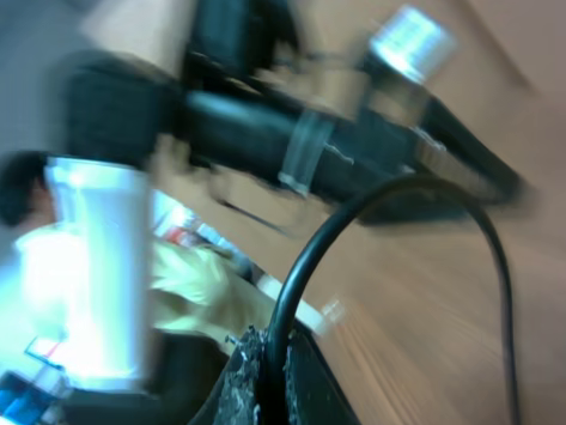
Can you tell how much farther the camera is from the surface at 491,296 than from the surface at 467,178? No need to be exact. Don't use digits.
Seventeen inches

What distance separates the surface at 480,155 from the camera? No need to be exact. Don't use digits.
Eight inches

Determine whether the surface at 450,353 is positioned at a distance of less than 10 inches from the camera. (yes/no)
No

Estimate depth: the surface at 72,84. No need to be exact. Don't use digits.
Nine inches

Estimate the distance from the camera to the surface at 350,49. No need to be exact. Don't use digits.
Thirty-four inches

